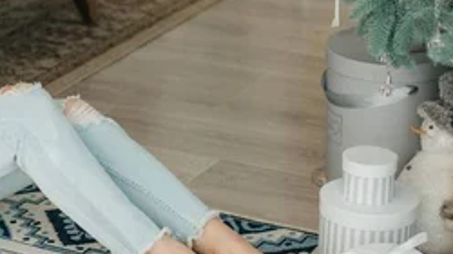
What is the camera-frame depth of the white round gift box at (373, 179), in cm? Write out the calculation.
Edges: (369, 145), (369, 207)
True span across the line of sight ≈ 9.0 cm
Apparent span = 207 - 145 = 62 px
Focal length ≈ 1590 px
Depth = focal length · true span / apparent span = 1590 · 9.0 / 62 = 230.8 cm
